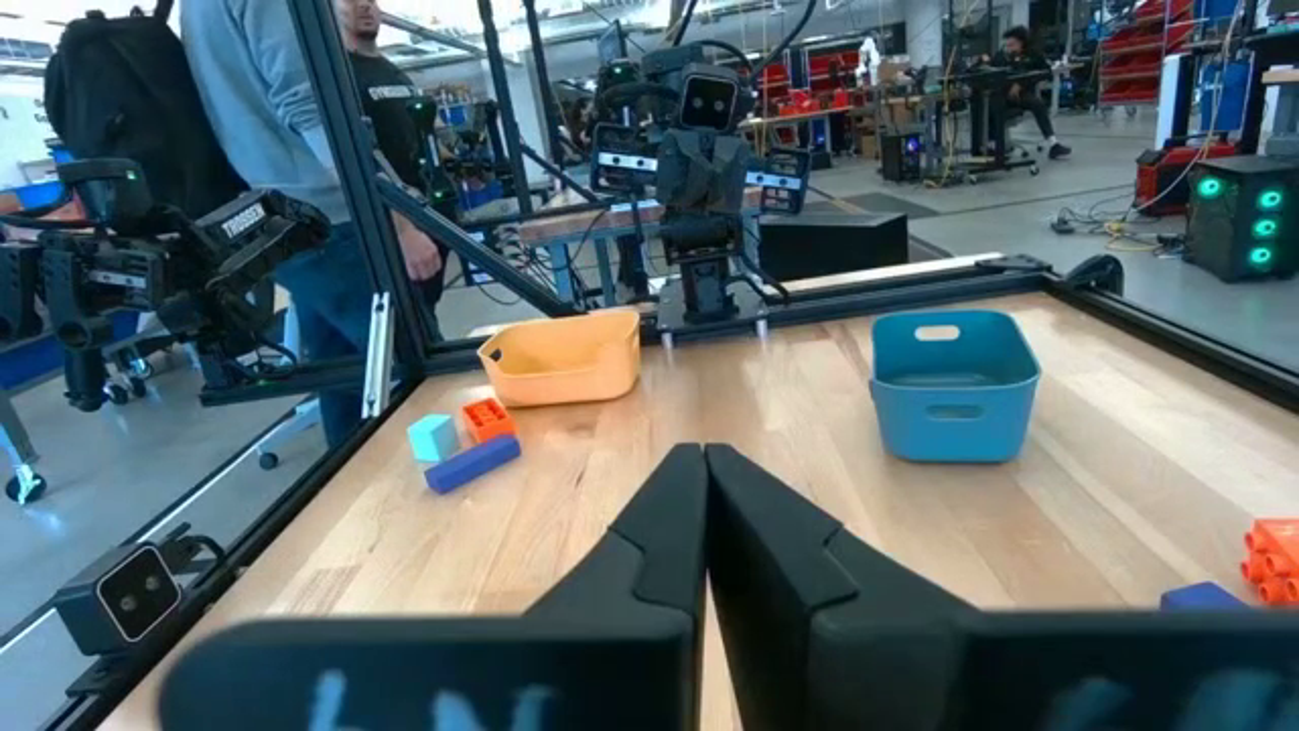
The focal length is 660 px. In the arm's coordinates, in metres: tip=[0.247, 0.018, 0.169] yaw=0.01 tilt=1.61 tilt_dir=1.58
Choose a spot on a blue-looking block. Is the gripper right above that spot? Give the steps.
Blue-looking block: at (498, 449)
Going straight down, the gripper lands: below the picture
Error right in the picture ≈ -0.162 m
Error up in the picture ≈ 0.387 m
Picture right, in the arm's axes = (cos(yaw), sin(yaw)) = (cos(0.01), sin(0.01)) = (1.000, 0.010)
Picture up, in the arm's axes = (-sin(yaw), cos(yaw)) = (-0.010, 1.000)
Move = error right * picture right + error up * picture up = -0.162 * (1.000, 0.010) + 0.387 * (-0.010, 1.000) = (-0.166, 0.385) m
Goal = tip + move = (0.247, 0.018) + (-0.166, 0.385) = (0.081, 0.403) m
Distance to move = sqrt((-0.166)^2 + 0.385^2) = 0.419 m
Lined up (within 0.02 m)? 0.419 >= 0.02, so no
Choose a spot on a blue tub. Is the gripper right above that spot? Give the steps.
Blue tub: at (948, 429)
Going straight down, the gripper lands: below the picture
Error right in the picture ≈ 0.159 m
Error up in the picture ≈ 0.285 m
Picture right, in the arm's axes = (cos(yaw), sin(yaw)) = (cos(0.01), sin(0.01)) = (1.000, 0.010)
Picture up, in the arm's axes = (-sin(yaw), cos(yaw)) = (-0.010, 1.000)
Move = error right * picture right + error up * picture up = 0.159 * (1.000, 0.010) + 0.285 * (-0.010, 1.000) = (0.156, 0.287) m
Goal = tip + move = (0.247, 0.018) + (0.156, 0.287) = (0.403, 0.305) m
Distance to move = sqrt(0.156^2 + 0.287^2) = 0.327 m
Lined up (within 0.02 m)? 0.327 >= 0.02, so no
